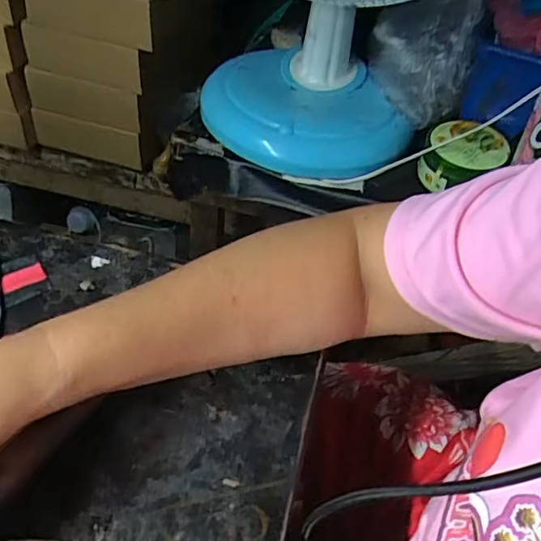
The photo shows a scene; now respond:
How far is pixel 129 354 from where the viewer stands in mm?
284

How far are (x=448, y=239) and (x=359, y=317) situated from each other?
0.086 meters

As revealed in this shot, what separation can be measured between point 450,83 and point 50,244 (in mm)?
536

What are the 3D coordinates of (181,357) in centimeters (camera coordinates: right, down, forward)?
(-5.0, 4.9, 30.9)

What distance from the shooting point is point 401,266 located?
1.084 feet

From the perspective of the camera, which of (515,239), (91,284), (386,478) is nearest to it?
(515,239)

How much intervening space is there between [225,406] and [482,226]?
0.184 meters

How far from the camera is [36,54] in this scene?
85.1 centimetres

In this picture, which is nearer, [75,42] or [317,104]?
[317,104]

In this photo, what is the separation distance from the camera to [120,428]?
0.323 m

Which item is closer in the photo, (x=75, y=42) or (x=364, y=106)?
(x=364, y=106)

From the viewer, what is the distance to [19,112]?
940 millimetres

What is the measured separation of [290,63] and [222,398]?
0.568 m

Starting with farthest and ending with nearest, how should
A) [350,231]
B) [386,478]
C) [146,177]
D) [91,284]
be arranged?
[146,177], [386,478], [91,284], [350,231]

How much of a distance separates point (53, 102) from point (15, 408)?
78.9 cm

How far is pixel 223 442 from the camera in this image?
32.4cm

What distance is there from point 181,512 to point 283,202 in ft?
1.518

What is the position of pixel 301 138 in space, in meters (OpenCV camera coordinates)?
(0.038, -0.162, 0.673)

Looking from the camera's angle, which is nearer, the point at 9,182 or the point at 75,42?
the point at 75,42

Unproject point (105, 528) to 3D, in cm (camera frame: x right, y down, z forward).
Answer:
(-8.6, 13.4, 28.6)

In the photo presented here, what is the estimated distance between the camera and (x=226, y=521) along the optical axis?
29.3 centimetres

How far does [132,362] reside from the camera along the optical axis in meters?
0.287

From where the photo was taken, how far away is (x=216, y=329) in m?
0.316
